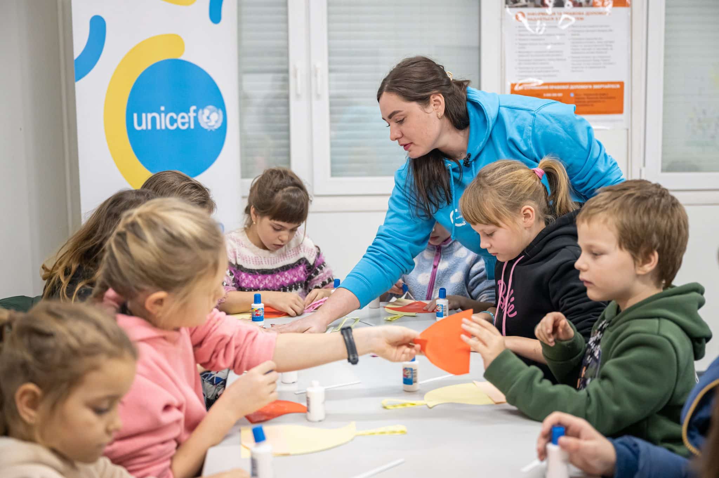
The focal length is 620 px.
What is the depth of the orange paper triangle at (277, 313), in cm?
257.8
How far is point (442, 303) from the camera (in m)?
2.387
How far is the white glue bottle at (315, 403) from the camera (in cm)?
141.3
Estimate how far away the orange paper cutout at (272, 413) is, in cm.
147.9
